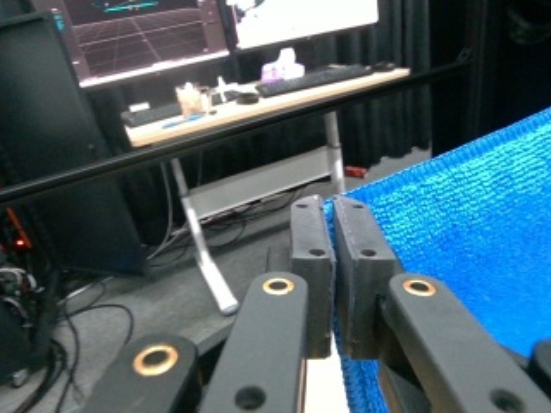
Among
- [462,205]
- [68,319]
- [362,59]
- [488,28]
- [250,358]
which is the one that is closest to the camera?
[250,358]

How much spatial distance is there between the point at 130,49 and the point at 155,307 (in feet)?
3.26

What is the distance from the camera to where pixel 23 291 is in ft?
4.73

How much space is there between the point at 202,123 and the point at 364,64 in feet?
4.84

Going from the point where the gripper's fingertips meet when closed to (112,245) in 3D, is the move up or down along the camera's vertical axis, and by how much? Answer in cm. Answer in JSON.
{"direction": "down", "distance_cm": 14.5}

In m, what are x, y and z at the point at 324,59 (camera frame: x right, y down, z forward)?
(0.280, -0.833, 2.103)

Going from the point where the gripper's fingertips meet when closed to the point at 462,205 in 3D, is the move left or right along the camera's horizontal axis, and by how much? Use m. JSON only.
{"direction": "right", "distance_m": 0.062}

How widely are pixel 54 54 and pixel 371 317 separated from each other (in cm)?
138.3

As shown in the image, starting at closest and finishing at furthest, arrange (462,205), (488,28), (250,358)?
(250,358), (462,205), (488,28)

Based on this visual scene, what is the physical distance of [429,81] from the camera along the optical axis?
1244mm

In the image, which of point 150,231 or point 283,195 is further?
point 283,195

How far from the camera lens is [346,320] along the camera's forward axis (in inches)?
3.27

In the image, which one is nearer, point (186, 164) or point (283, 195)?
point (186, 164)

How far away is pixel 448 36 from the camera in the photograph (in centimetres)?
128.4

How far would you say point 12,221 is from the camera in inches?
63.24

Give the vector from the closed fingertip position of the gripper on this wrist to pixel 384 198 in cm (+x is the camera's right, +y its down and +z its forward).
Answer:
(2.7, -1.0, 2.4)

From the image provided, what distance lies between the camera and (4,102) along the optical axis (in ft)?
4.49

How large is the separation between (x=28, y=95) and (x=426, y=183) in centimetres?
151.5

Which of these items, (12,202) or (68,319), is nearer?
(12,202)

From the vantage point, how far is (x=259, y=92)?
1.34 metres

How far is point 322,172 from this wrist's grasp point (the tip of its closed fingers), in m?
1.76

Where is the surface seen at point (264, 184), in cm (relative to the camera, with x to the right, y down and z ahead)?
(-4.9, -10.0, 173.6)

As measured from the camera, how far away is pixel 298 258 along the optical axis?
8.1 centimetres

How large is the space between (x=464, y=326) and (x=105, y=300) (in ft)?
5.96

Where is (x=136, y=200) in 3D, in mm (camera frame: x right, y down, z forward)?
(-666, -29, 1828)

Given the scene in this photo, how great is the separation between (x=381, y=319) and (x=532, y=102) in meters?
1.58

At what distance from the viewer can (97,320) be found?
154.6cm
